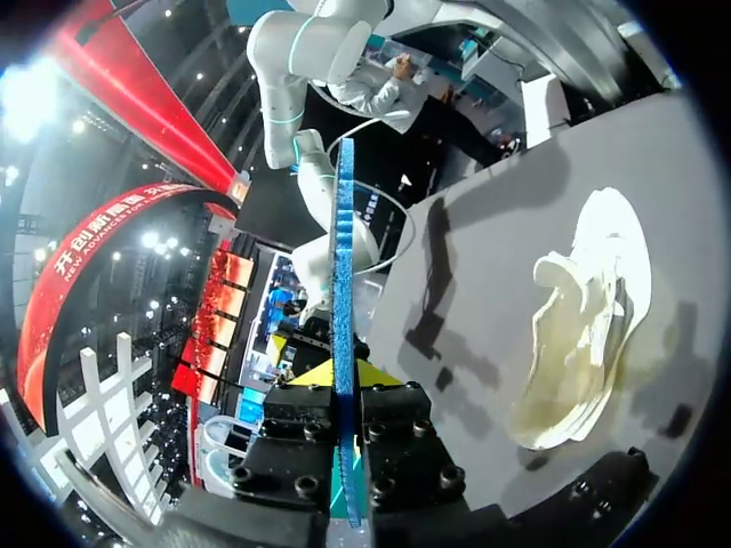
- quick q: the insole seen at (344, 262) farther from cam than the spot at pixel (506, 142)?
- No
